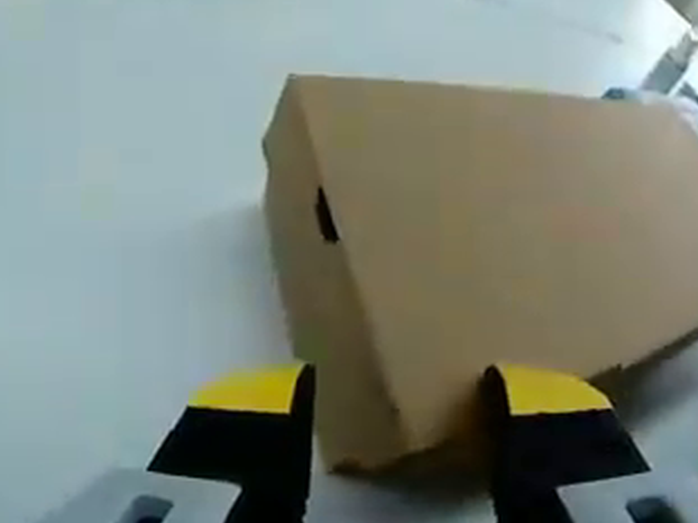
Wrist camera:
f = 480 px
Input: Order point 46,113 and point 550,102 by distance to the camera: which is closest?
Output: Point 550,102
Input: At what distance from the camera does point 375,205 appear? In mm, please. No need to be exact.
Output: 156 mm
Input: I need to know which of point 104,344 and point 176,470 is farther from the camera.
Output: Point 104,344
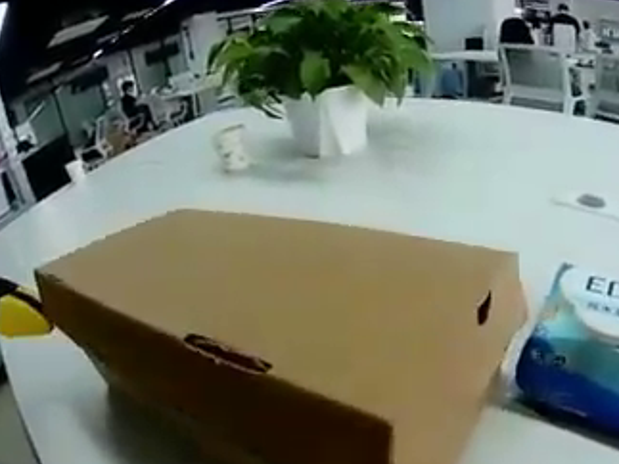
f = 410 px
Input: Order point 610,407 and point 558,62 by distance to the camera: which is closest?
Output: Point 610,407
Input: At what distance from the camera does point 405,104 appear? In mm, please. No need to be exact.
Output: 1121 mm
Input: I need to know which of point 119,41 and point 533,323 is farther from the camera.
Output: Point 119,41
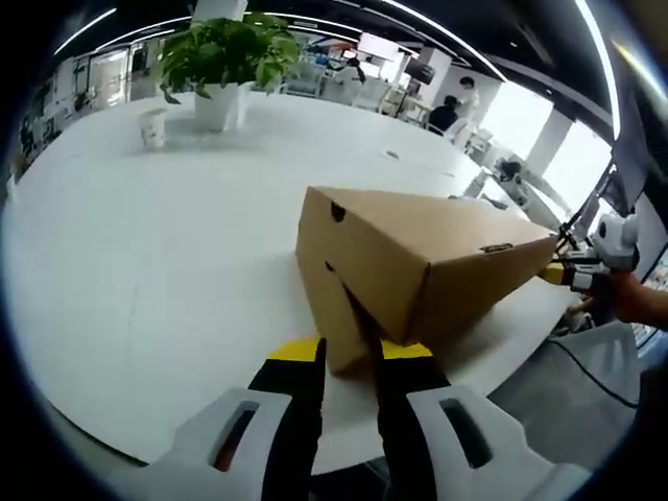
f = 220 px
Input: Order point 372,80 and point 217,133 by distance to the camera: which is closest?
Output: Point 217,133
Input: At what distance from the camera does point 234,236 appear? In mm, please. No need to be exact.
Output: 246 mm
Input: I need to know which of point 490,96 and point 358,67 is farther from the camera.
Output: Point 490,96
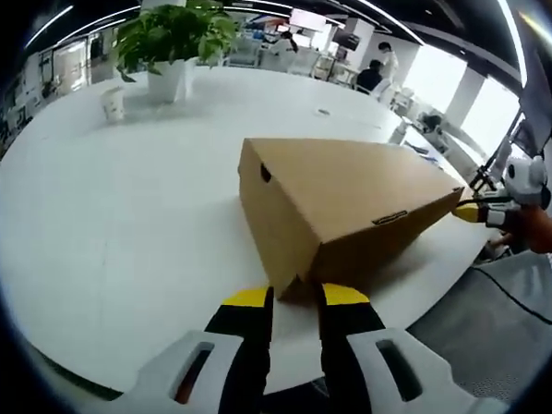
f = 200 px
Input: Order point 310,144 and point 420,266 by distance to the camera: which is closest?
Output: Point 310,144
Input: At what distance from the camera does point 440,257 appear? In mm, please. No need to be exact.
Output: 266 mm
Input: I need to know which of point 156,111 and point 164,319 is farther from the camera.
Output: Point 156,111
